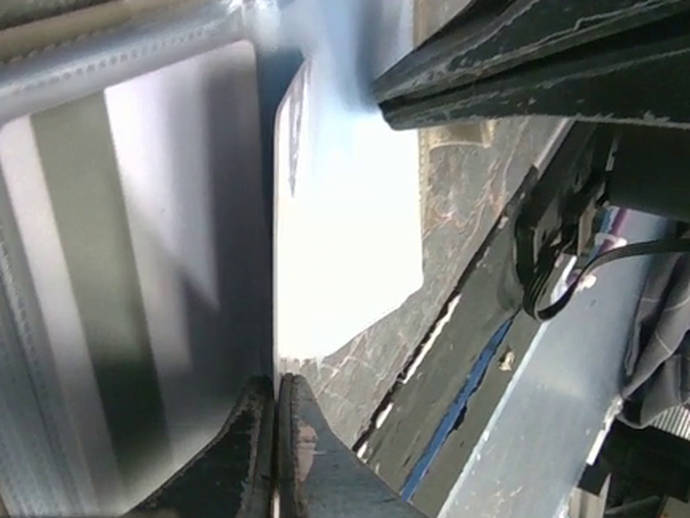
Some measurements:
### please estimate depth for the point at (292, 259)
About 16 cm.

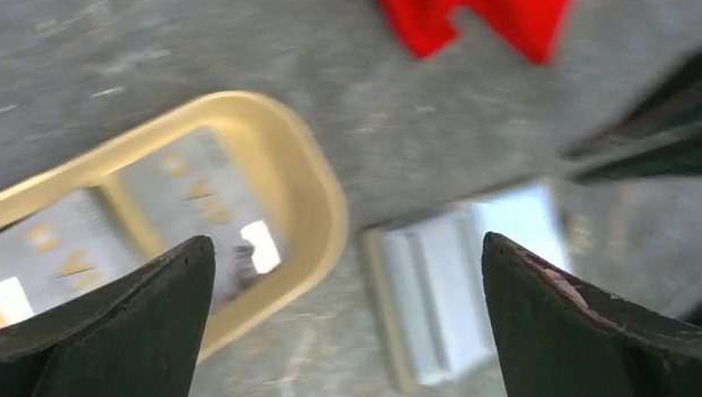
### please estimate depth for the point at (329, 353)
About 29 cm.

